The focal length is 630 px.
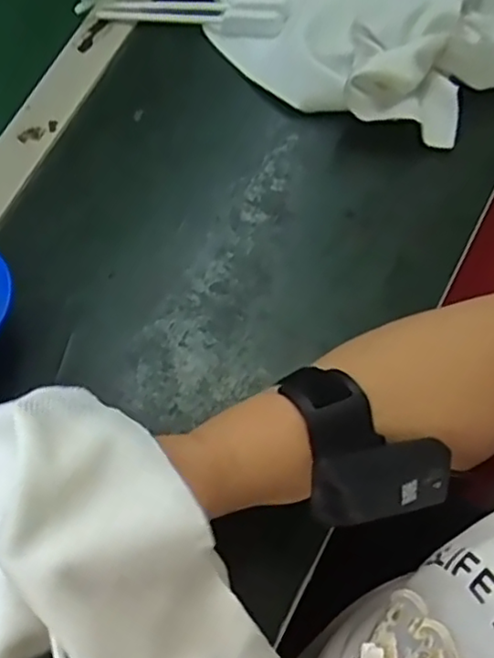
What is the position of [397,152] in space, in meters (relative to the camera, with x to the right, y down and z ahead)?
(0.099, -0.116, 0.500)

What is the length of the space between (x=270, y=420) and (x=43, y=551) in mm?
131

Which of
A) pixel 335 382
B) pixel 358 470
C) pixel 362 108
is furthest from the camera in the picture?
pixel 362 108

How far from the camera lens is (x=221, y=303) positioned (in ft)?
1.433

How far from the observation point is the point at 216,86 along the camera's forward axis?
0.527 meters

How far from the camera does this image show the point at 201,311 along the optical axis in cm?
43.1

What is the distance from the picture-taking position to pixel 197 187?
1.612 feet

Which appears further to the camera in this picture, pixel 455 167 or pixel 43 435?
pixel 455 167

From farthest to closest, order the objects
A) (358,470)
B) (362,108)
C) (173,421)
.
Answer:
(362,108)
(173,421)
(358,470)

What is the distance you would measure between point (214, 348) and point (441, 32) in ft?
0.847

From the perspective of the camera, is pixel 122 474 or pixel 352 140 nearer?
pixel 122 474

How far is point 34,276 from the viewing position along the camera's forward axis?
0.431 m

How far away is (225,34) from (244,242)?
0.181m

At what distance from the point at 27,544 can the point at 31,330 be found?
0.680 ft

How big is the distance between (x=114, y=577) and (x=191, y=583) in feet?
0.202

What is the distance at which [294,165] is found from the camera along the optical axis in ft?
1.621

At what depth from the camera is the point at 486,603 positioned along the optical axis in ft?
0.889

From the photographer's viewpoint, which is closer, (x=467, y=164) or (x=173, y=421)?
(x=173, y=421)

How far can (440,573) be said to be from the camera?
0.296 metres

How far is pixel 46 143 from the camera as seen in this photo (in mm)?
484

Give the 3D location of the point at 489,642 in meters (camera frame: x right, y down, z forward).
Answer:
(0.101, 0.132, 0.262)

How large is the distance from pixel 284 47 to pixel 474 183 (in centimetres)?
16.9

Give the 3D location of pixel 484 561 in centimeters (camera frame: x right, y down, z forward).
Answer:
(10.2, 10.3, 28.1)
